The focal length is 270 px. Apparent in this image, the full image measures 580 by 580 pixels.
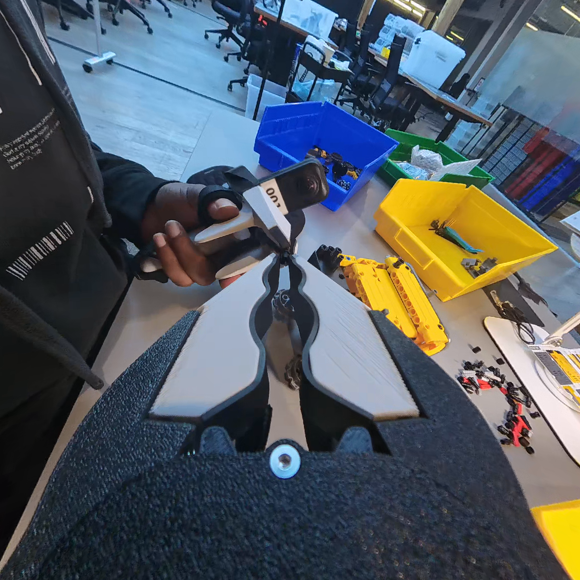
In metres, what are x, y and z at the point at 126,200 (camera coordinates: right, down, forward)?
(-0.157, -0.086, 0.261)

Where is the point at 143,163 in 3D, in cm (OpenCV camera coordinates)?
(-88.1, -76.5, 162.9)

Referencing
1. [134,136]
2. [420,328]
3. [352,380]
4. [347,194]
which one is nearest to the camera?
[352,380]

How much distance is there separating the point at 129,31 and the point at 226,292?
14.815 ft

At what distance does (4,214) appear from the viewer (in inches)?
5.92

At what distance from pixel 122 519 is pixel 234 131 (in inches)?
27.82

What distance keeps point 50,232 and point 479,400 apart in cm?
46.0

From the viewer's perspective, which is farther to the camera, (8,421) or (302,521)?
(8,421)

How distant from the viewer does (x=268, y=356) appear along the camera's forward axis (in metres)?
0.282

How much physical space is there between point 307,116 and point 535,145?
5.279m

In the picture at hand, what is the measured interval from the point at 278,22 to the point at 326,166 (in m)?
2.018

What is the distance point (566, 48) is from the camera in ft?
12.057

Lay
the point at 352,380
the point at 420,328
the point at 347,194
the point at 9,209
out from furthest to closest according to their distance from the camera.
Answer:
the point at 347,194 > the point at 420,328 > the point at 9,209 > the point at 352,380

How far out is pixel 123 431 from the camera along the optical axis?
6.1 centimetres

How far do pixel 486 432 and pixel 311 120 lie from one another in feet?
2.419

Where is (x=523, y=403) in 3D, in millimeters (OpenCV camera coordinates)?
(301, 146, 360)

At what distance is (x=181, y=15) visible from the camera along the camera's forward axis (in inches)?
166.95

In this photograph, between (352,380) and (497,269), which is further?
(497,269)

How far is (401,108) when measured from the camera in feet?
10.355

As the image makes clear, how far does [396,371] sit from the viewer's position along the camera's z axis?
0.075 meters

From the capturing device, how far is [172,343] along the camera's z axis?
0.269 feet

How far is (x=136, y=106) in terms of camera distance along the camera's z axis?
6.676ft

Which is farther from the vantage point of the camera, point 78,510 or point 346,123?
point 346,123
